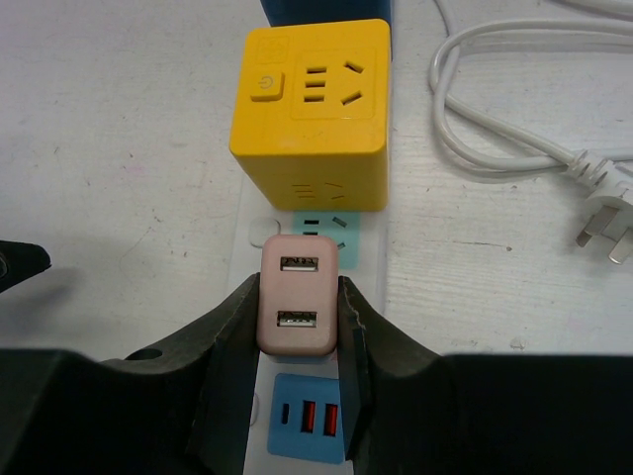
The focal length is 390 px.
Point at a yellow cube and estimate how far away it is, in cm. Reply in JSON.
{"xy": [311, 129], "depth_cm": 14.0}
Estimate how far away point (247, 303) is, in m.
0.117
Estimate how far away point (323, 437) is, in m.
0.163
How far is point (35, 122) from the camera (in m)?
0.300
